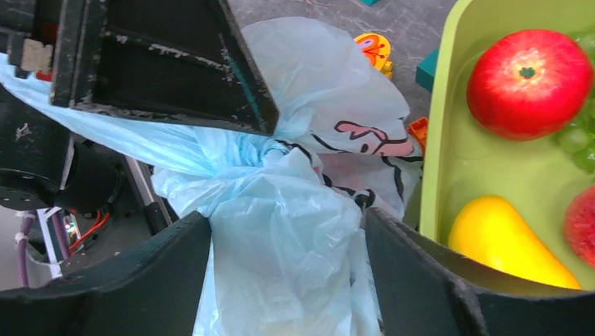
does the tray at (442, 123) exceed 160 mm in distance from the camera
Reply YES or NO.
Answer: YES
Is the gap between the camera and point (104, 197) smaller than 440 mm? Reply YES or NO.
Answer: YES
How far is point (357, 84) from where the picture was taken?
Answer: 185 mm from the camera.
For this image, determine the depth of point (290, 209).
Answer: It's 139 mm away.
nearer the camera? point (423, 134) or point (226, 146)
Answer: Point (226, 146) is nearer.
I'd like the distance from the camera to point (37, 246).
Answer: It's about 370 mm away.
